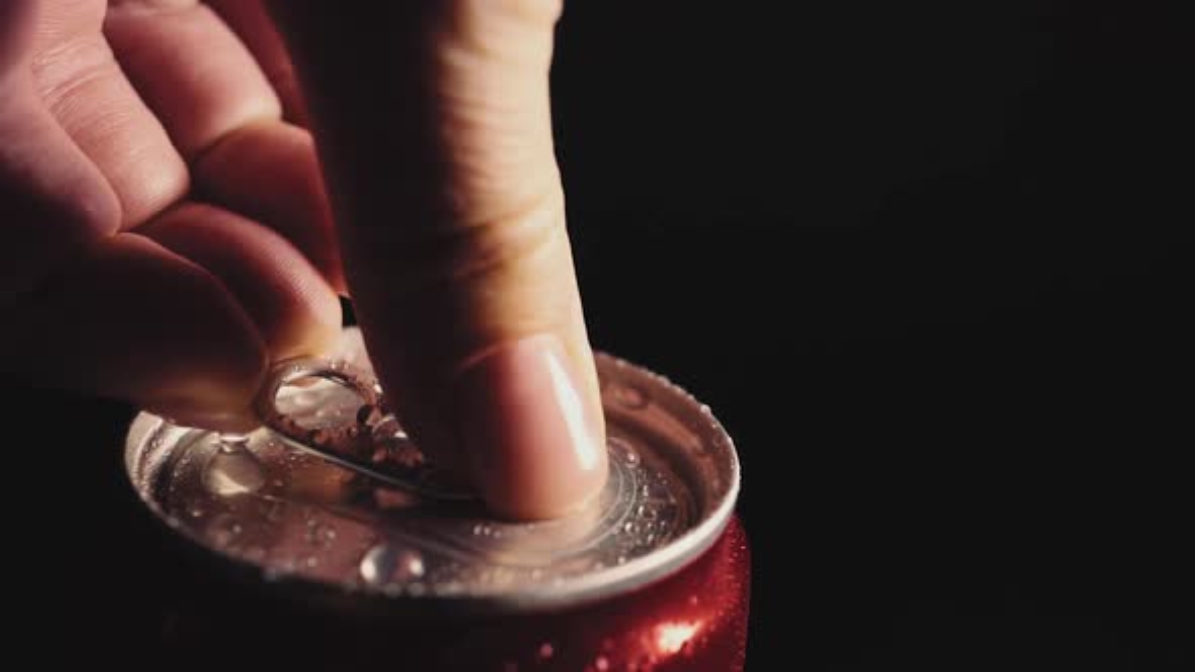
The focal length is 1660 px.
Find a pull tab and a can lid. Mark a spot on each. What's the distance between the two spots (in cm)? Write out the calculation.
Pull tab: at (353, 432), depth ~ 15.0 cm
Can lid: at (424, 519), depth ~ 14.0 cm
Difference across the image ~ 1.0 cm
Depth difference = 15.0 - 14.0 = 1.0 cm
Straight-line distance = sqrt(difference across the image**2 + depth difference**2) = sqrt(1.0**2 + 1.0**2) = 1.4 cm
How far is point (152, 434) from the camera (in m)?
0.14
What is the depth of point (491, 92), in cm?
13.0
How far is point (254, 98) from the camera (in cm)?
19.3
